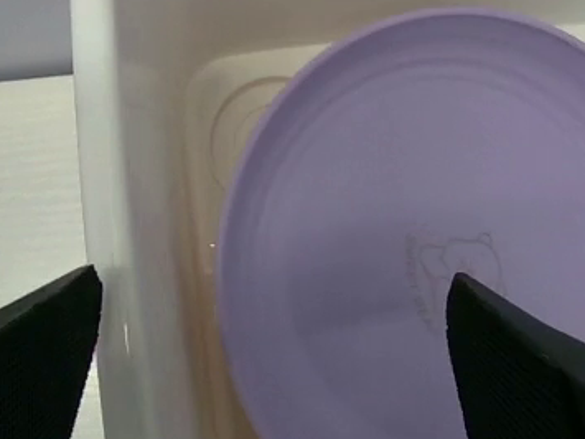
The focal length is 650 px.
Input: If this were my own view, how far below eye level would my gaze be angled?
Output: About 79°.
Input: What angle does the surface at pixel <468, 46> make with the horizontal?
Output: About 32°.
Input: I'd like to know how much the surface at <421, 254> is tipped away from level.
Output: About 8°.
